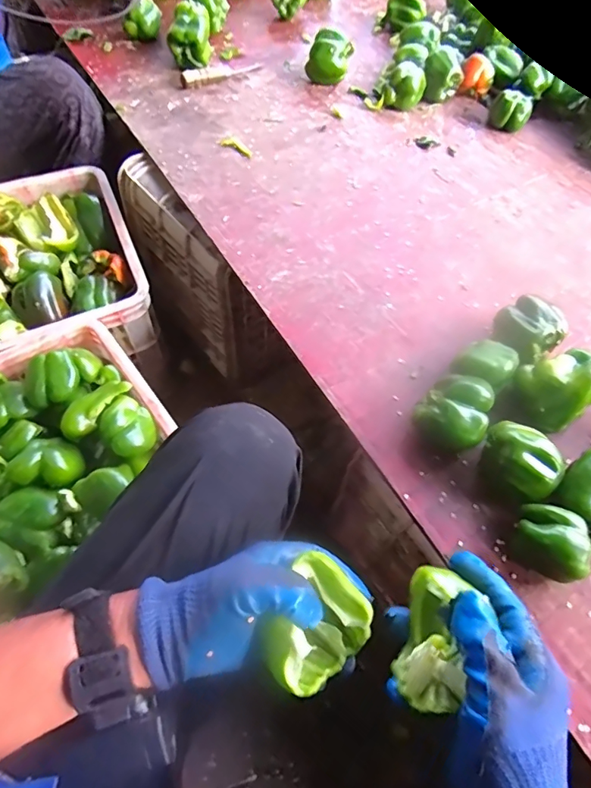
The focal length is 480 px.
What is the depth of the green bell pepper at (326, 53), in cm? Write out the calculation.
Endpoints: (336, 30), (317, 85)
Real span ~ 10.9 cm
Span in pixels = sqrt((336 - 317)**2 + (85 - 30)**2) = 58 px
Distance = focal length * real span / span in pixels = 480 * 10.9 / 58 = 90.2 cm
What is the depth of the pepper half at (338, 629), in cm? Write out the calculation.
Endpoints: (356, 576), (271, 675)
Real span ~ 9.1 cm
Span in pixels = sqrt((356 - 271)**2 + (675 - 576)**2) = 130 px
Distance = focal length * real span / span in pixels = 480 * 9.1 / 130 = 33.6 cm
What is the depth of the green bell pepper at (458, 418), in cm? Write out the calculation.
Endpoints: (413, 410), (490, 410)
Real span ~ 8.0 cm
Span in pixels = 490 - 413 = 77 px
Distance = focal length * real span / span in pixels = 480 * 8.0 / 77 = 49.9 cm
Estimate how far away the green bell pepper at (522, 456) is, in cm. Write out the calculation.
Endpoints: (482, 449), (562, 479)
Real span ~ 8.6 cm
Span in pixels = sqrt((562 - 482)**2 + (479 - 449)**2) = 85 px
Distance = focal length * real span / span in pixels = 480 * 8.6 / 85 = 48.6 cm
